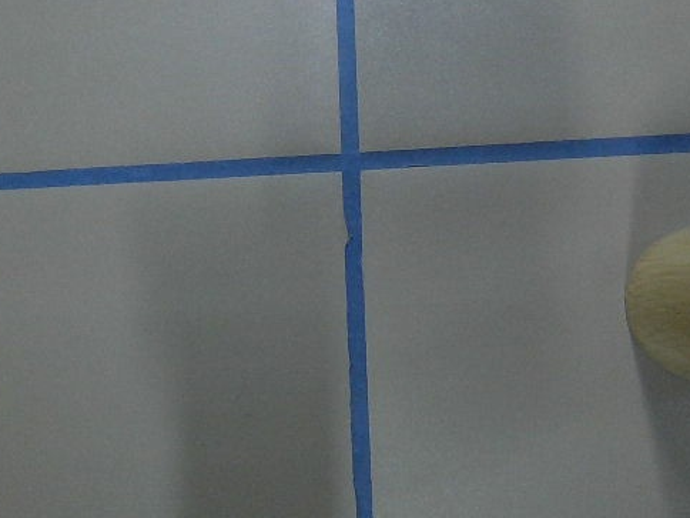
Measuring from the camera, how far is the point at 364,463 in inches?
14.40

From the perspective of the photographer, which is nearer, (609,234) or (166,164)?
(609,234)

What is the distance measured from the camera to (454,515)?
36.1cm

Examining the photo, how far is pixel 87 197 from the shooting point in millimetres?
381

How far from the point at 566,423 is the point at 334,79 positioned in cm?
22.6

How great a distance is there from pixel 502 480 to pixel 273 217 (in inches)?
7.49

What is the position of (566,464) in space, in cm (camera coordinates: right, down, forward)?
(11.8, 11.0, 35.5)

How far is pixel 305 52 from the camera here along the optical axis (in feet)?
1.212

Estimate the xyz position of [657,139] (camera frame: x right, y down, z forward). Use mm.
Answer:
(167, -64, 351)

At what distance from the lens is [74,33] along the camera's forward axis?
15.04 inches

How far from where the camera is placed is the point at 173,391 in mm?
376

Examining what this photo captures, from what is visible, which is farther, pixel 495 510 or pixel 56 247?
pixel 56 247

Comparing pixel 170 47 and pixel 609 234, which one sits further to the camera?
pixel 170 47

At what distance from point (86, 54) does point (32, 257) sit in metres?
0.122

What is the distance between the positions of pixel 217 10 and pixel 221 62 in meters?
0.030

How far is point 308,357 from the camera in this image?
0.369 m

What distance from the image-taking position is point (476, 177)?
0.360 metres

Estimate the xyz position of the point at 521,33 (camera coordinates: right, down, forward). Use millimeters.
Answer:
(96, -123, 358)

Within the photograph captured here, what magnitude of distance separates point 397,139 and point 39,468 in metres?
0.279

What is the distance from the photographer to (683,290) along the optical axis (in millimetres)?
279

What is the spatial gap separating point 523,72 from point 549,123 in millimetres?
32
